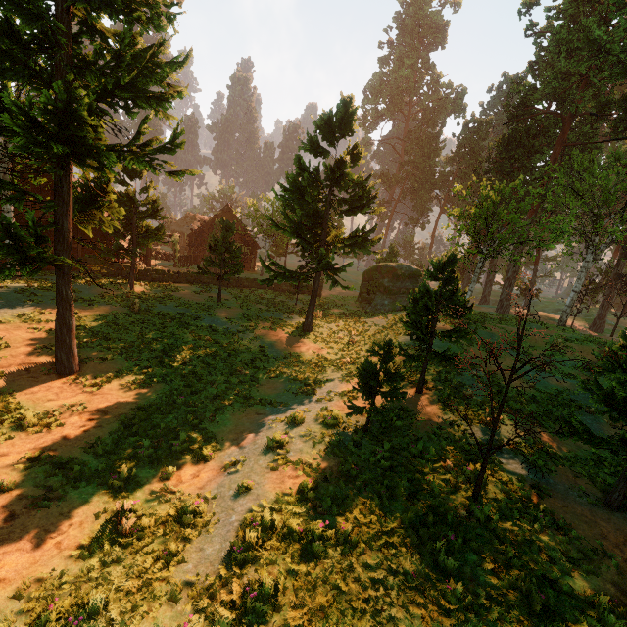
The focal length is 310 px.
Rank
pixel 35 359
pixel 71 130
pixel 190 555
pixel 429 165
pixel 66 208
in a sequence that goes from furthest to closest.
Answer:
pixel 429 165 → pixel 35 359 → pixel 66 208 → pixel 71 130 → pixel 190 555

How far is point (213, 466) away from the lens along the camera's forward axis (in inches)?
373

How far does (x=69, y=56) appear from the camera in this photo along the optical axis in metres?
9.96

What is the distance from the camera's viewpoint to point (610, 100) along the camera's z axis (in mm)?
30344

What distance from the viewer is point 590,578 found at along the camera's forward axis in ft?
20.9

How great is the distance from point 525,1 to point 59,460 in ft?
153

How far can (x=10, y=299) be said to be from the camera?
53.7ft

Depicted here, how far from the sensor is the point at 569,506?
27.7 feet

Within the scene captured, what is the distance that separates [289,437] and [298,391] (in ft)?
13.4

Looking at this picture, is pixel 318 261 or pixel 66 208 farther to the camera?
pixel 318 261

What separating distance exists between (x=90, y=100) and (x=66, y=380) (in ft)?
33.0

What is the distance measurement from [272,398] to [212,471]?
5.00 metres

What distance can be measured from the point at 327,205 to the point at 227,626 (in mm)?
18606

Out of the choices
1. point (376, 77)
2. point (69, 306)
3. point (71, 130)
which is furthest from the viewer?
point (376, 77)

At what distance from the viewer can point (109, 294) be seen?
20.7 m

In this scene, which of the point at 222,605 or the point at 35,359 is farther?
the point at 35,359

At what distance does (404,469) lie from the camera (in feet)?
30.0

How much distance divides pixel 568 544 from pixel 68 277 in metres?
17.1

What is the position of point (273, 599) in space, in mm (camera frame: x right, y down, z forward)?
(-699, 5032, 5523)

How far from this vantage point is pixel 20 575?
5.91m

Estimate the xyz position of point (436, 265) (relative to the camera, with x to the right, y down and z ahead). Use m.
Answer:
(4.95, -1.95, 12.62)

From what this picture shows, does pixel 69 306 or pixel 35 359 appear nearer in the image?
pixel 69 306

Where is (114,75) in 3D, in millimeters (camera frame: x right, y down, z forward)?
(-6325, -7537, 9945)
